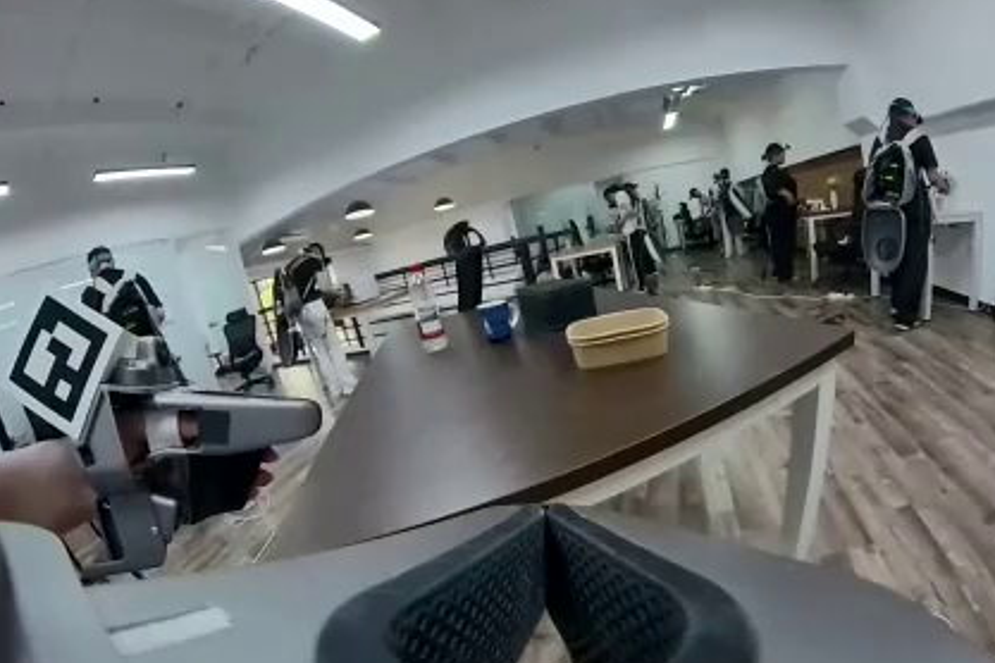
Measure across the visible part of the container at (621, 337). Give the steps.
Physical size ≈ 15.9 cm
Opposite edges: (571, 347), (667, 328)
Size in the image = √((667 − 571)² + (347 − 328)²) = 98 px
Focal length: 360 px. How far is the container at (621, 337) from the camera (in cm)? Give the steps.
Distance = focal length × physical size ÷ size in the image = 360 × 15.9 ÷ 98 = 58.4 cm
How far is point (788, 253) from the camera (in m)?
3.794
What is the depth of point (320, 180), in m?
3.869
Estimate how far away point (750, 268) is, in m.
4.817
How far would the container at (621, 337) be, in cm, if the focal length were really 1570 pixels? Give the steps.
Distance = focal length × physical size ÷ size in the image = 1570 × 15.9 ÷ 98 = 254.7 cm
